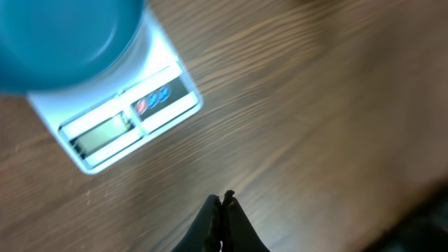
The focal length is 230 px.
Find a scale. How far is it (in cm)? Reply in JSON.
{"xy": [105, 115], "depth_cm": 24.4}
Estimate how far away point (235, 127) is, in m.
0.30
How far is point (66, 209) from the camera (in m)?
0.26
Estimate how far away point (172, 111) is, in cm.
26.5
